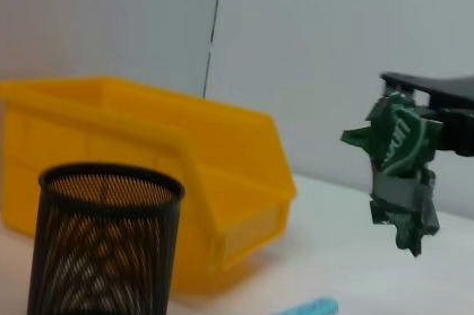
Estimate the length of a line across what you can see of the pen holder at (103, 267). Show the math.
True span: about 7.7 cm
Opposite edges: (32, 264), (171, 277)
Apparent span = sqrt((171 - 32)^2 + (277 - 264)^2) = 140 px
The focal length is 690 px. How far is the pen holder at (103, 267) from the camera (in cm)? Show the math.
Distance = focal length * true span / apparent span = 690 * 7.7 / 140 = 38.0 cm
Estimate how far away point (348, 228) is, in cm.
71.6
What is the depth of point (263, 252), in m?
0.61
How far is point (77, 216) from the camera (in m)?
0.36
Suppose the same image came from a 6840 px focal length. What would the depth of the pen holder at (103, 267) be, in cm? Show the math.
Distance = focal length * true span / apparent span = 6840 * 7.7 / 140 = 376.2 cm
